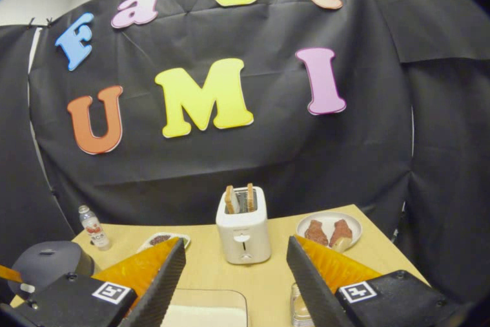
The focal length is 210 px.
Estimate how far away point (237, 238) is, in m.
0.460
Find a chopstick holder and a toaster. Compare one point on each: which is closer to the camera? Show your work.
Chopstick holder: at (299, 311), depth: about 26.6 cm
Toaster: at (242, 227), depth: about 46.0 cm
Depths: 26.6 < 46.0
Answer: chopstick holder
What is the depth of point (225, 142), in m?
0.798
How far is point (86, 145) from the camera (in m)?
0.765
